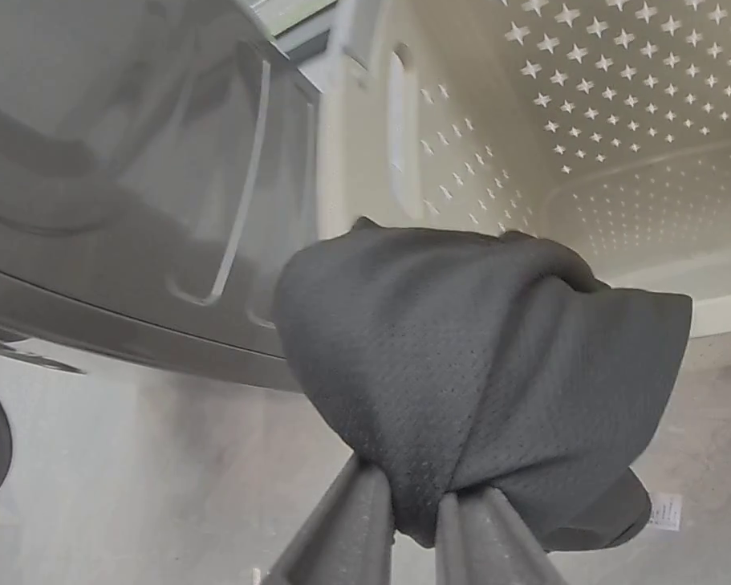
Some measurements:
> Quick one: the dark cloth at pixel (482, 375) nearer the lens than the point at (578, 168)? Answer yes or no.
Yes
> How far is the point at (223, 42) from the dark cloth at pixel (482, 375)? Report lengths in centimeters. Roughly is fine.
About 43 cm.
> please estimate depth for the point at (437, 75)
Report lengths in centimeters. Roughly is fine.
Roughly 25 cm from the viewpoint.
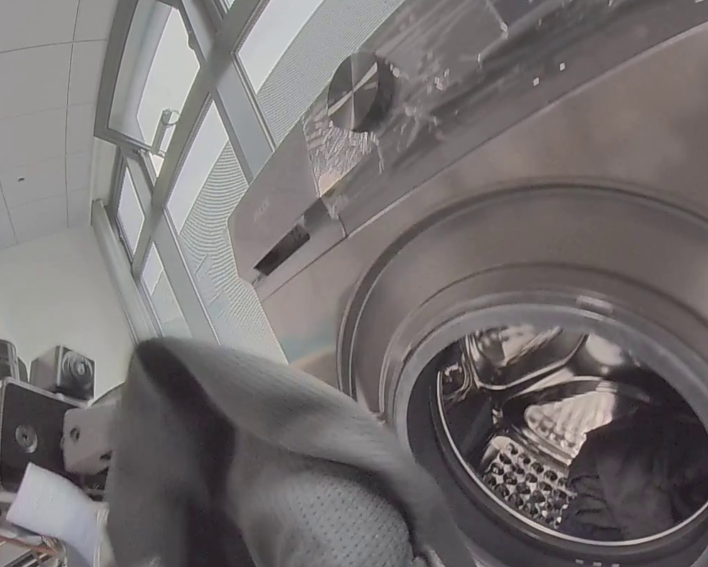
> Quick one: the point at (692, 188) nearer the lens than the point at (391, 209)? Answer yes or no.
Yes
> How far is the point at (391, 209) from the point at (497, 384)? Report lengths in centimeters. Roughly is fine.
About 45 cm.
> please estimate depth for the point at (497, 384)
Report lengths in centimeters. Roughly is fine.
Roughly 60 cm from the viewpoint.
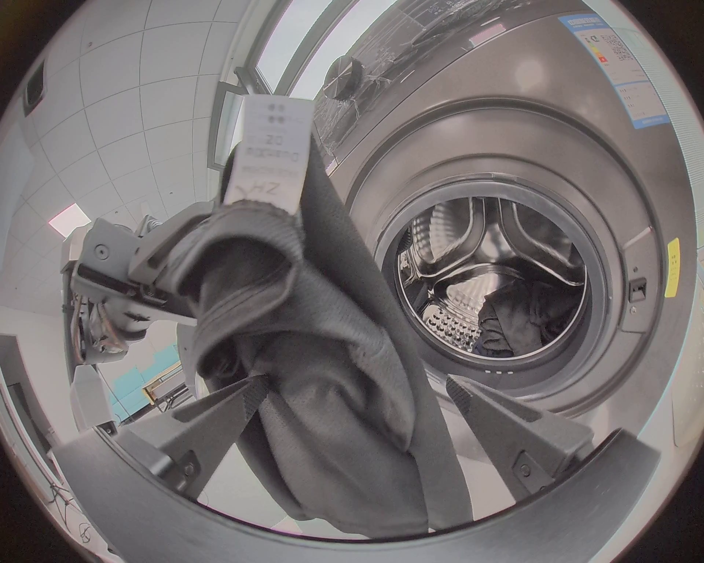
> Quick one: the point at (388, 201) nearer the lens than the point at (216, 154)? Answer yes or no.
Yes
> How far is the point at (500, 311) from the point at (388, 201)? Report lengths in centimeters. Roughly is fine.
About 29 cm.
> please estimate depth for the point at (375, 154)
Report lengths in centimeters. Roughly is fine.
Roughly 20 cm from the viewpoint.
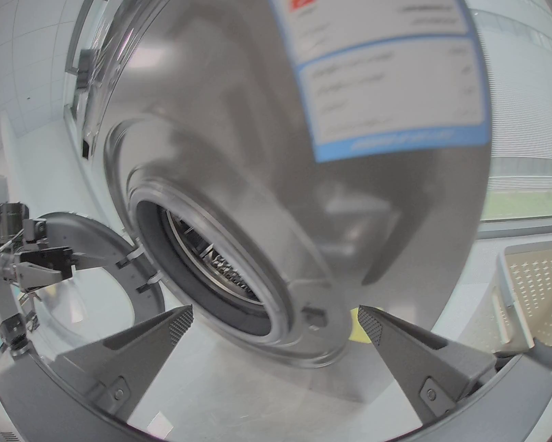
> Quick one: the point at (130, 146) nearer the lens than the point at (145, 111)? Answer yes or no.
No
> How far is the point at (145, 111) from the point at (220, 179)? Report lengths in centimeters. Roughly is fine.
About 8 cm.
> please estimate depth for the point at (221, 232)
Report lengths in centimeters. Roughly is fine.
Roughly 14 cm from the viewpoint.
